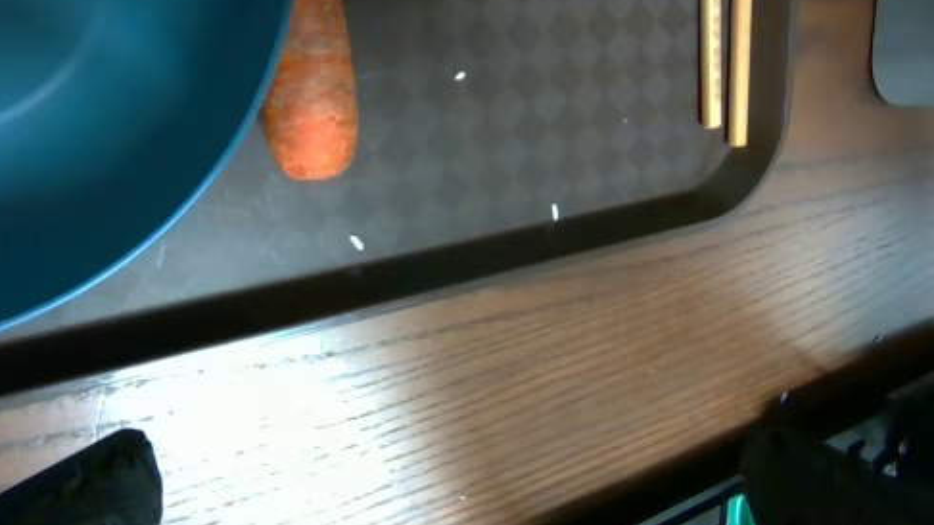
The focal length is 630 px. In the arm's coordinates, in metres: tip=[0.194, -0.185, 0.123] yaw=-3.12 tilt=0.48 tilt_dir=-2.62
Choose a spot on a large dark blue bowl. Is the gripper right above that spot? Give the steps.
Large dark blue bowl: pixel (56, 22)
Going straight down, the gripper lands at: (283, 259)
Error right in the image ≈ -0.058 m
Error up in the image ≈ 0.073 m
Image right, in the arm's axes = (cos(yaw), sin(yaw)) = (cos(-3.12), sin(-3.12)) = (-1.000, -0.022)
Image up, in the arm's axes = (-sin(yaw), cos(yaw)) = (0.022, -1.000)
Move = error right × image right + error up × image up = -0.058 × (-1.000, -0.022) + 0.073 × (0.022, -1.000) = (0.060, -0.072) m
Target = tip + move = (0.194, -0.185) + (0.060, -0.072) = (0.254, -0.257) m
Distance to move = √(0.060² + (-0.072)²) = 0.094 m
Lined up (within 0.02 m)? 0.094 ≥ 0.02, so no
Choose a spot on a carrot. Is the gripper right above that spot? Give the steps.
Carrot: pixel (313, 96)
Going straight down, the gripper lands at: (283, 259)
Error right in the image ≈ 0.005 m
Error up in the image ≈ 0.054 m
Image right, in the arm's axes = (cos(yaw), sin(yaw)) = (cos(-3.12), sin(-3.12)) = (-1.000, -0.022)
Image up, in the arm's axes = (-sin(yaw), cos(yaw)) = (0.022, -1.000)
Move = error right × image right + error up × image up = 0.005 × (-1.000, -0.022) + 0.054 × (0.022, -1.000) = (-0.004, -0.054) m
Target = tip + move = (0.194, -0.185) + (-0.004, -0.054) = (0.190, -0.239) m
Distance to move = √((-0.004)² + (-0.054)²) = 0.054 m
Lined up (within 0.02 m)? 0.054 ≥ 0.02, so no
